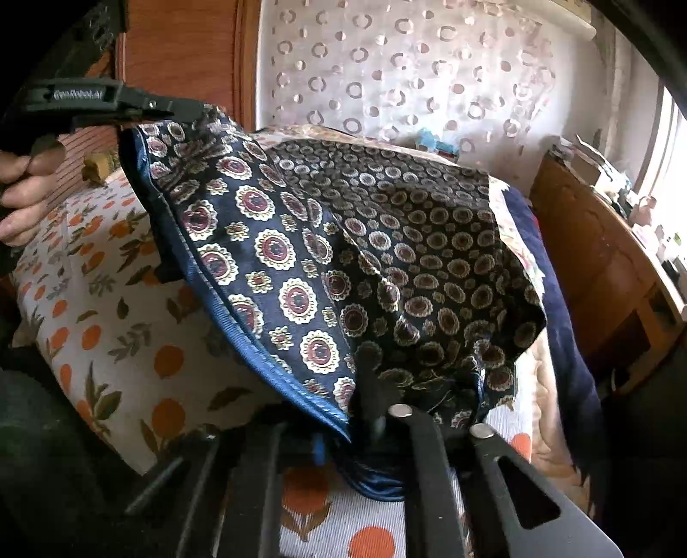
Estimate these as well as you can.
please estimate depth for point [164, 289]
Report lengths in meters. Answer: ~0.175 meters
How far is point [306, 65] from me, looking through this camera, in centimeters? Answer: ~156.8 centimeters
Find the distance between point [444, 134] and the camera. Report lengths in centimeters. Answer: ~170.6 centimeters
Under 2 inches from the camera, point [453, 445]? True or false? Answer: False
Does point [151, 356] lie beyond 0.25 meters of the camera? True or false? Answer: False
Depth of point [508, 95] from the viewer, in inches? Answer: ~50.1 inches
